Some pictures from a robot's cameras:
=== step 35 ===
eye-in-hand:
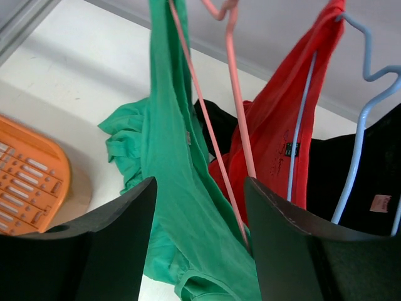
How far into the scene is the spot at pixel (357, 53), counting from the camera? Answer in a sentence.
I'd say 482 mm.

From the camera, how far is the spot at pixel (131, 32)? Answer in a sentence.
The spot at pixel (131, 32) sits about 633 mm away.

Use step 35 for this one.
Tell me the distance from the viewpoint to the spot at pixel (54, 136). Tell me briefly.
Around 535 mm.

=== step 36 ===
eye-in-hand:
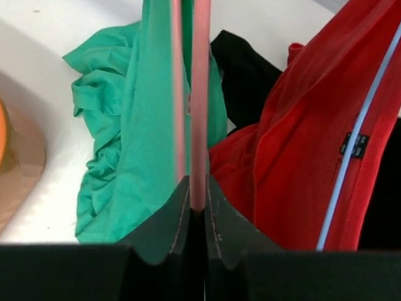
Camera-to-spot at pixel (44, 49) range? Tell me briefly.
About 505 mm.

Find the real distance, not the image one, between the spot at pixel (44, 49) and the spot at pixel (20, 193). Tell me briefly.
roughly 218 mm

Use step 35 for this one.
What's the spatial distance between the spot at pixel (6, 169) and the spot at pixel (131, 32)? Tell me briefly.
Somewhere around 432 mm.

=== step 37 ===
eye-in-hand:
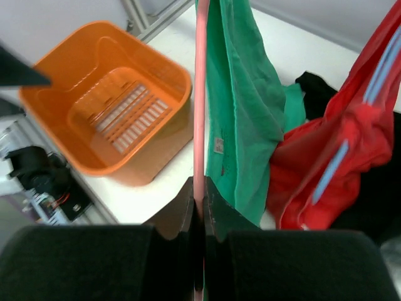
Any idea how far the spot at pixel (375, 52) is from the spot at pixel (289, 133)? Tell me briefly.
About 200 mm.

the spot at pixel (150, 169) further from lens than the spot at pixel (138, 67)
No.

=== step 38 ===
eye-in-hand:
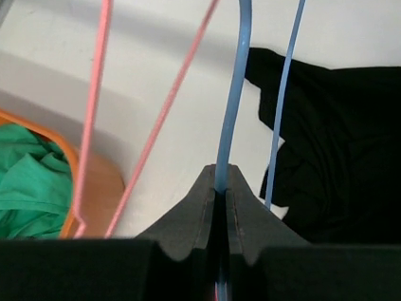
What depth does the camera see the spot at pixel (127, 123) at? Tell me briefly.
Close to 591 mm.

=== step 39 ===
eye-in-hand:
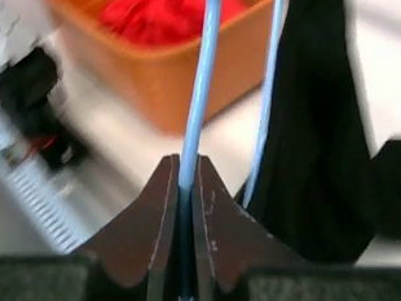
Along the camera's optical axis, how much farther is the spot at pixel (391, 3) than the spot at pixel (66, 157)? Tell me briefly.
Close to 202 mm.

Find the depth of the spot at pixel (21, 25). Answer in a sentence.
It's 627 mm away.

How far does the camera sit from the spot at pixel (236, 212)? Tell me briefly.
99 mm from the camera.

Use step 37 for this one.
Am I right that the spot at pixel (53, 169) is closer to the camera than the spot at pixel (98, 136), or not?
Yes.

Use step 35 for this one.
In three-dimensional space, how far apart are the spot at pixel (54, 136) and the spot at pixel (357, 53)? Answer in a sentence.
I get 657 mm.

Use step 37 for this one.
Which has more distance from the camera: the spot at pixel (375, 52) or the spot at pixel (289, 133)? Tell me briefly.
Probably the spot at pixel (289, 133).

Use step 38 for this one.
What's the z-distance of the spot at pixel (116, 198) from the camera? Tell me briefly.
521 mm.

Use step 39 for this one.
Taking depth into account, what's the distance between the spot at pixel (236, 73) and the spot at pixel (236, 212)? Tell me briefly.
roughly 611 mm

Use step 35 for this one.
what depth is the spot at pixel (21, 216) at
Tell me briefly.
467 mm from the camera.

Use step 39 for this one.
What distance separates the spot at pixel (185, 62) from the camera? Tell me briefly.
Roughly 609 mm from the viewpoint.

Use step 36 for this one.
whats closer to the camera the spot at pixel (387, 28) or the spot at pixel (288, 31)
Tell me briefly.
Closer: the spot at pixel (387, 28)

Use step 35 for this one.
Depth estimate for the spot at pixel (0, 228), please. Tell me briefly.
459 mm, roughly.

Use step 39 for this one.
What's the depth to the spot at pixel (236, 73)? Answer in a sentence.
The camera is 697 mm from the spot at pixel (236, 73).

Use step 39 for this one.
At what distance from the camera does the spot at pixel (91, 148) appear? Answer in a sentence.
That's 734 mm.

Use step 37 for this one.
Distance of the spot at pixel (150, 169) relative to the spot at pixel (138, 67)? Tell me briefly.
About 313 mm.

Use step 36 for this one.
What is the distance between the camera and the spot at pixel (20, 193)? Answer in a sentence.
I'd estimate 422 mm.

